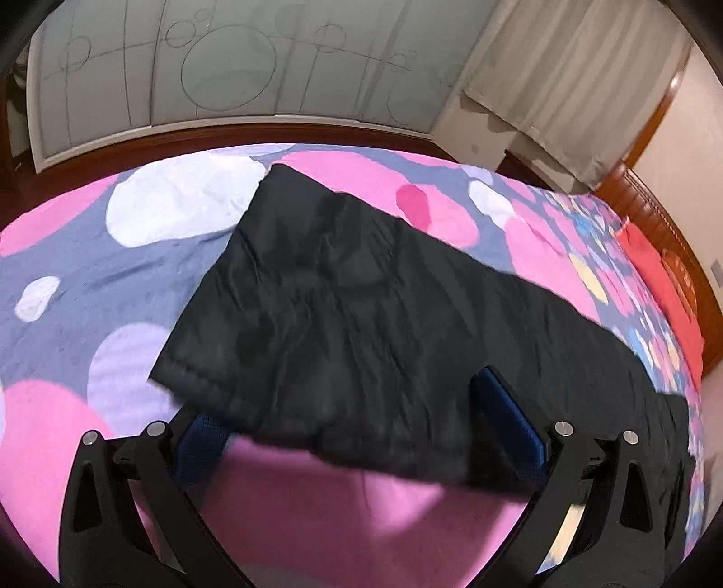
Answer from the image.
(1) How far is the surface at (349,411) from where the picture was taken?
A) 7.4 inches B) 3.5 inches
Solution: B
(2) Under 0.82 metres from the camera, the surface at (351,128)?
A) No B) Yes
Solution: A
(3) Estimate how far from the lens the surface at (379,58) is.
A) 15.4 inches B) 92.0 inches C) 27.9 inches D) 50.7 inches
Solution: D
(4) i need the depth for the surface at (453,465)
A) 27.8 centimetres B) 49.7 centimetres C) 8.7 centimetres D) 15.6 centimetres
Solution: C
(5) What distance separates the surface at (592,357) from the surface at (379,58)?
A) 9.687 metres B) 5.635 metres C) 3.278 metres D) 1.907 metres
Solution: D
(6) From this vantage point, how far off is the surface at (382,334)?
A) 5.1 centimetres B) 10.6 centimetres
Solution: B
